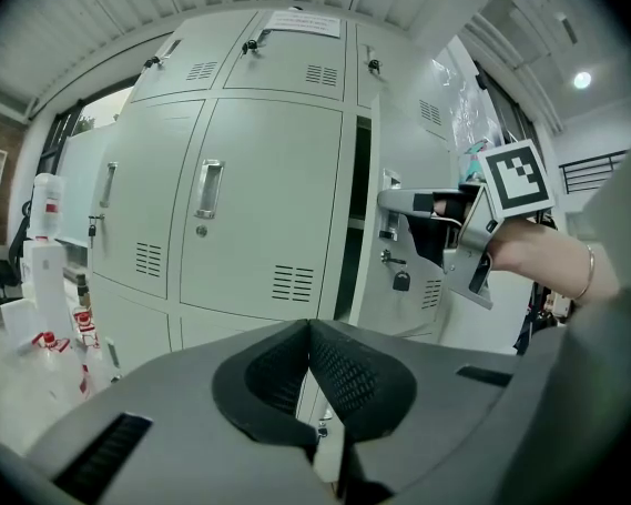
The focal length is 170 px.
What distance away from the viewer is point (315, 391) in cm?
33.6

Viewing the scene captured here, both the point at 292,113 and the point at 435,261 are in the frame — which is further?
the point at 292,113

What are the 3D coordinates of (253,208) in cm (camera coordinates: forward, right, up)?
(27.6, -10.9, 7.8)

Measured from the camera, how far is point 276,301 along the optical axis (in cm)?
29.8

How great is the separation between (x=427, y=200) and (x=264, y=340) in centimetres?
19.7

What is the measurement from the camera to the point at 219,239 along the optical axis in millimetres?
273

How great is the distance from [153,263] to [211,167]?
228 mm

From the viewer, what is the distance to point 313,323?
10.6 centimetres

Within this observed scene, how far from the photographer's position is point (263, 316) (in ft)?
0.978

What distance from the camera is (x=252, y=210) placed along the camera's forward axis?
0.276 meters

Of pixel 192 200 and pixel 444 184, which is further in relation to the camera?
pixel 444 184

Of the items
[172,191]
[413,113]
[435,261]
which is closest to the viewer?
[435,261]

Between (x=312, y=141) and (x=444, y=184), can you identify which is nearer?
(x=312, y=141)

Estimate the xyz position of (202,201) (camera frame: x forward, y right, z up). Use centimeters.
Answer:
(26.1, -20.7, 9.1)

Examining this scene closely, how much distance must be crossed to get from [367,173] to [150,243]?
46.4 centimetres

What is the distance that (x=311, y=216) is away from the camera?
0.292 m

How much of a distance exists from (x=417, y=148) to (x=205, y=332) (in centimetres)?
55.5

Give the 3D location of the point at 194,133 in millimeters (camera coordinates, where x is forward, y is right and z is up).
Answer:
(241, -243, 236)

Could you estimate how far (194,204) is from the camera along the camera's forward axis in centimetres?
25.9

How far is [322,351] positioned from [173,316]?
354mm

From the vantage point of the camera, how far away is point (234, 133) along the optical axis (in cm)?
25.5

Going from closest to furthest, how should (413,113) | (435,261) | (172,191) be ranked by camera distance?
1. (435,261)
2. (172,191)
3. (413,113)

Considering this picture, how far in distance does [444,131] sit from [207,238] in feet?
2.037
